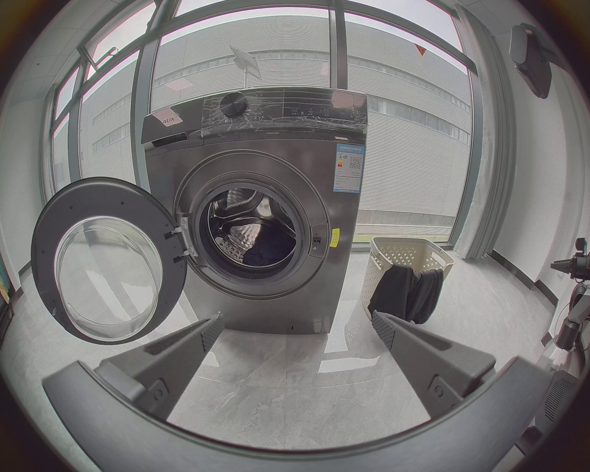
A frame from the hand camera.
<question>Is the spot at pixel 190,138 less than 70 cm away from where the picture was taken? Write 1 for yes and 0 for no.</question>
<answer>1</answer>
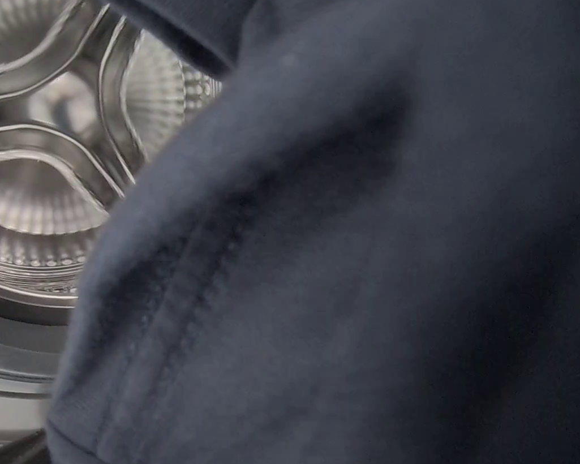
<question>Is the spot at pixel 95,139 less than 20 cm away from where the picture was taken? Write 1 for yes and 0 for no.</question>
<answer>0</answer>
